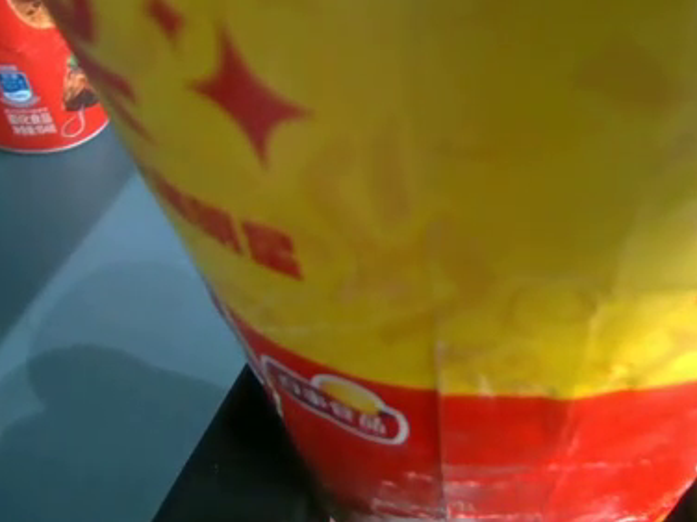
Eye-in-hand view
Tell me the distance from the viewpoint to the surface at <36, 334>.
approximately 25.0 cm
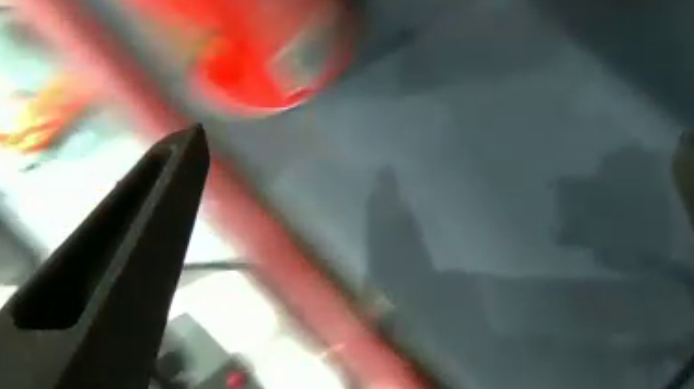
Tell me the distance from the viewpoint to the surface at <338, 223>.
approximately 23.1 cm
